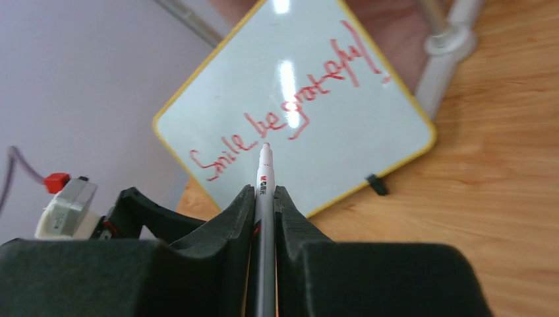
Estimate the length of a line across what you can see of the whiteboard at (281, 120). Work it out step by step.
Real size ~ 33.8 cm
Edge pixels: (198, 181), (378, 50)
Size in the image = sqrt((378 - 198)**2 + (181 - 50)**2) = 223 px
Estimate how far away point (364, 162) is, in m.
0.385
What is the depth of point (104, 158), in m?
0.776
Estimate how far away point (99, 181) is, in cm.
76.6
